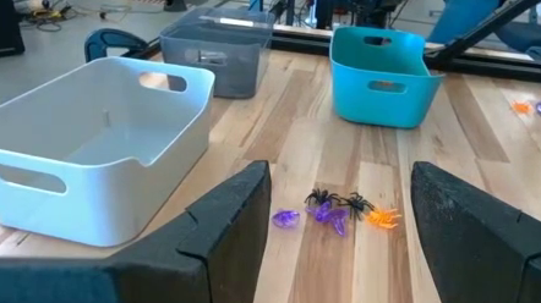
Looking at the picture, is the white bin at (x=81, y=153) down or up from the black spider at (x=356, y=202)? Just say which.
Up.

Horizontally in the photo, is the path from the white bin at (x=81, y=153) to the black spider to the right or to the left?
Right.

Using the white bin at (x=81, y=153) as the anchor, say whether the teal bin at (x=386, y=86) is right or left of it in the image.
Right.

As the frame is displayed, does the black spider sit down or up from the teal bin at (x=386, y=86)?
Down.

